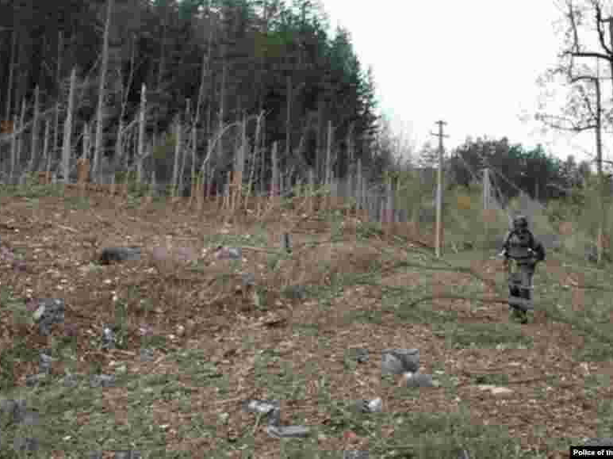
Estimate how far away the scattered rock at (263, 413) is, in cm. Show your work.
Edges: (243, 407), (280, 410)
Physical size ≈ 28.2 cm
Size in the image = √((280 - 243)² + (410 - 407)²) = 37 px
Focal length ≈ 560 px
Depth = focal length × physical size / size in the image = 560 × 28.2 / 37 = 426.8 cm
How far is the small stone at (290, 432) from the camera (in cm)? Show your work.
Edges: (266, 431), (309, 430)
Physical size ≈ 30.2 cm
Size in the image = √((309 - 266)² + (431 - 430)²) = 43 px
Depth = focal length × physical size / size in the image = 560 × 30.2 / 43 = 393.3 cm
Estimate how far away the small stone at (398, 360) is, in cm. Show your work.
Edges: (381, 361), (419, 361)
Physical size ≈ 35.9 cm
Size in the image = 419 - 381 = 38 px
Depth = focal length × physical size / size in the image = 560 × 35.9 / 38 = 529.1 cm
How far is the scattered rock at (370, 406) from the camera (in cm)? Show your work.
Edges: (355, 407), (382, 404)
Physical size ≈ 21.0 cm
Size in the image = √((382 - 355)² + (407 - 404)²) = 27 px
Depth = focal length × physical size / size in the image = 560 × 21.0 / 27 = 435.6 cm
